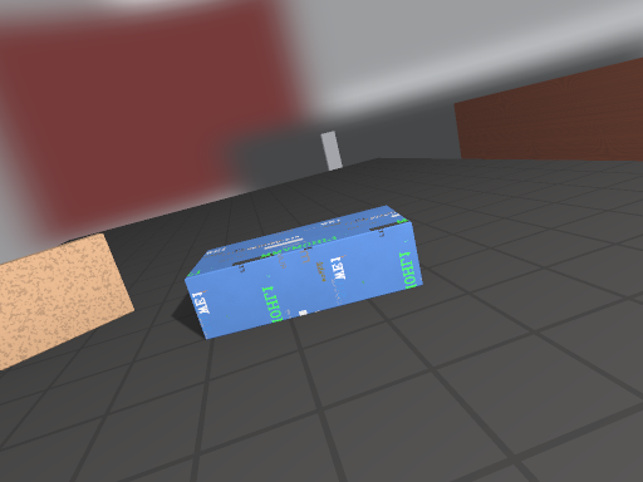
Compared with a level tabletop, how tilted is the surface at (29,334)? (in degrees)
90°
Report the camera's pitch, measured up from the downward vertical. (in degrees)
75°
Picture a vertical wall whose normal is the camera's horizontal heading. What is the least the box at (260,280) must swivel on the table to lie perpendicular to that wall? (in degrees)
90°
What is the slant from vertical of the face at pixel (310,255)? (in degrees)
1°
